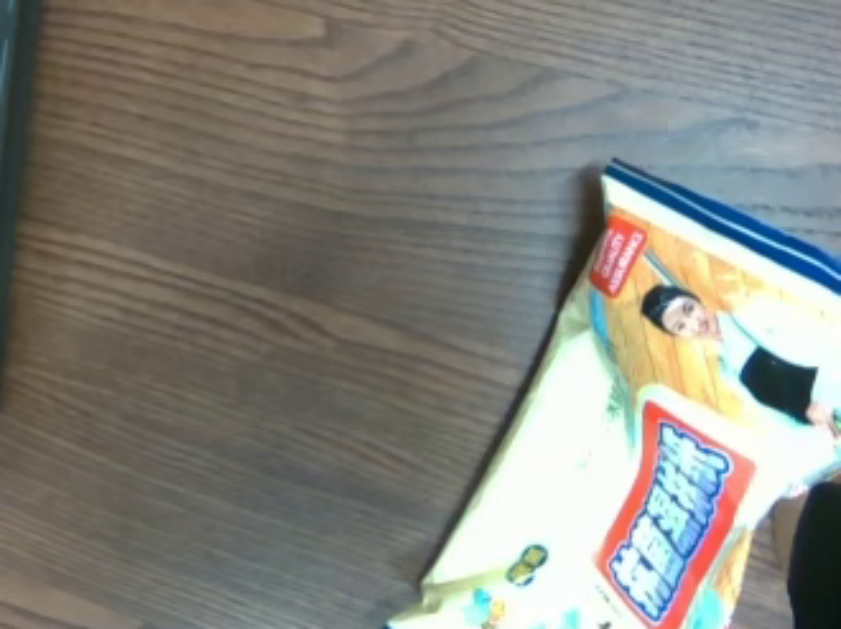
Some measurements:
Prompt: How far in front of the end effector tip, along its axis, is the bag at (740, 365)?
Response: 16.4 centimeters ahead.

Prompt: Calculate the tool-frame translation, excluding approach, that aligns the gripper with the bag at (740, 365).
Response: The in-plane displacement from the gripper axis to the bag at (740, 365) amounts to 13.6 centimeters right and 9.2 centimeters down.

